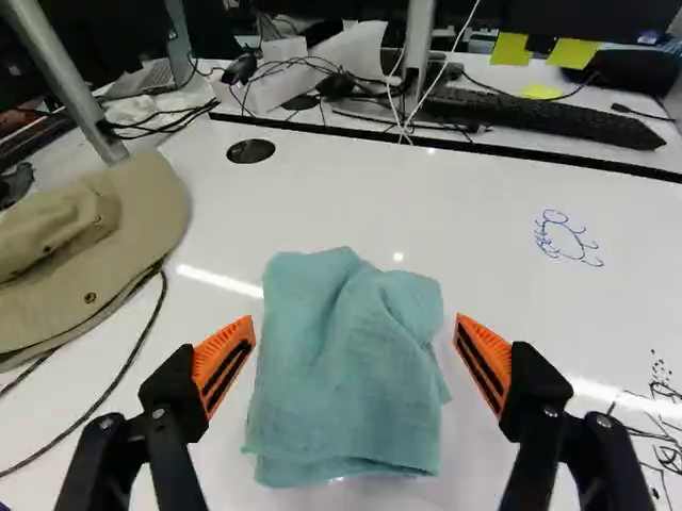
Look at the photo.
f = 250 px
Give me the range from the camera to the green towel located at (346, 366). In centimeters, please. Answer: The z-distance from the camera to the green towel located at (346, 366) is 18.2 centimeters.
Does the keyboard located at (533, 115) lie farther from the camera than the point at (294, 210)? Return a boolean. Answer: true
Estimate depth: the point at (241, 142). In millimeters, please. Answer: From the viewpoint of this photo, the point at (241, 142) is 494 millimeters away.
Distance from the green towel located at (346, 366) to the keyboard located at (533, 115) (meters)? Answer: The vector from the keyboard located at (533, 115) to the green towel located at (346, 366) has a length of 0.579 meters.
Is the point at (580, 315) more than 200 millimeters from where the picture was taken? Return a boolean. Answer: true
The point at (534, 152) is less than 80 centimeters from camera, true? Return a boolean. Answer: true
